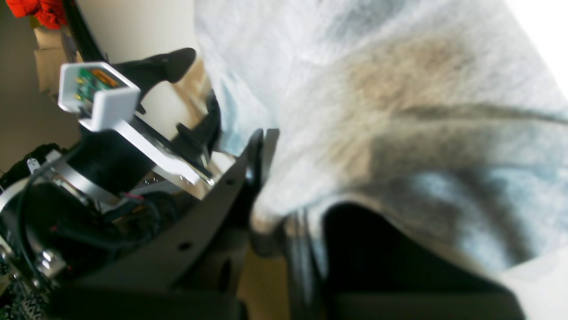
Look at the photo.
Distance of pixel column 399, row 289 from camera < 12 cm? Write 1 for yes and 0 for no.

1

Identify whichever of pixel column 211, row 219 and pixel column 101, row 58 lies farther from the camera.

pixel column 101, row 58

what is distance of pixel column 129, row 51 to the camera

45.0 cm

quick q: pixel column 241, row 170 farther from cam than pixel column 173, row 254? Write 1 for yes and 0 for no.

1

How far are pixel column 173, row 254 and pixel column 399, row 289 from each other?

4.8 cm

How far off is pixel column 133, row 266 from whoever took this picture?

5.1 cm

